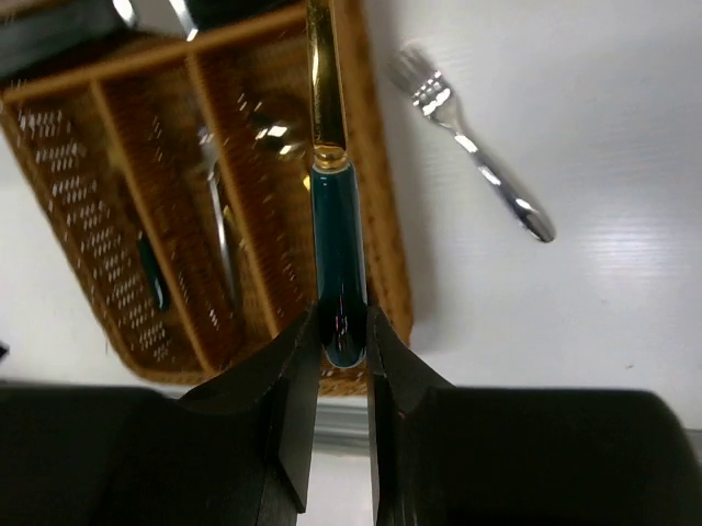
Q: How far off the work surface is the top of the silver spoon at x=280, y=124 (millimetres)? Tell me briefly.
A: Its top is 20 mm up.
